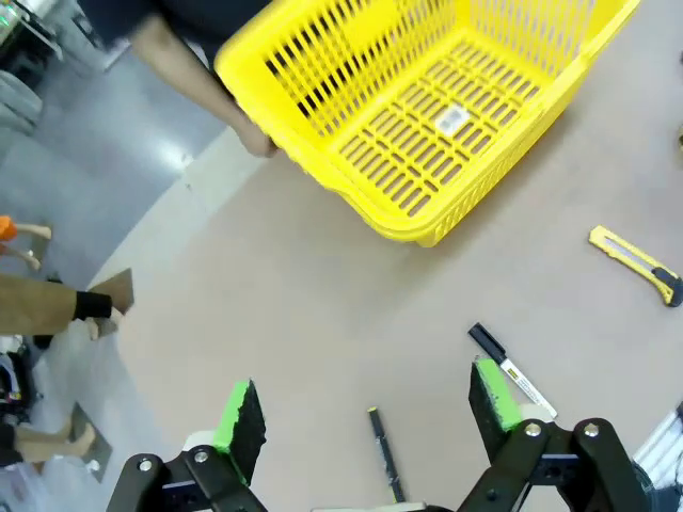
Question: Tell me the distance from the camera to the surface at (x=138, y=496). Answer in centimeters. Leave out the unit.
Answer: 7.9

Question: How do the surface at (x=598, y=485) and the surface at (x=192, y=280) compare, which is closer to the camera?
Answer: surface at (x=598, y=485)

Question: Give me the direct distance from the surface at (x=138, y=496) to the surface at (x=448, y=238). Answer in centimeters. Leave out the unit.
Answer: 39.3

